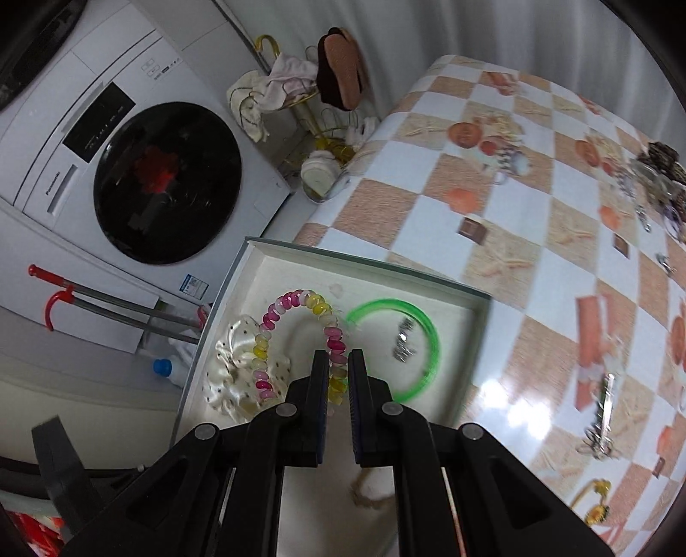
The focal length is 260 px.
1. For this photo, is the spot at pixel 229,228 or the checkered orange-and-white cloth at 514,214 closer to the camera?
The checkered orange-and-white cloth at 514,214 is nearer the lens.
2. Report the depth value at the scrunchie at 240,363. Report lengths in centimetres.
Depth: 20.1 centimetres.
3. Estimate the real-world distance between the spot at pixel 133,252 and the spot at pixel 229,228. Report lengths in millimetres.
~361 millimetres
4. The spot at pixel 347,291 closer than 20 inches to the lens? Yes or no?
Yes.
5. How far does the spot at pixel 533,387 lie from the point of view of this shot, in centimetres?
About 14.7 centimetres.
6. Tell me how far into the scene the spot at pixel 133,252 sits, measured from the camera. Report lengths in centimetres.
I'd say 59.2 centimetres.
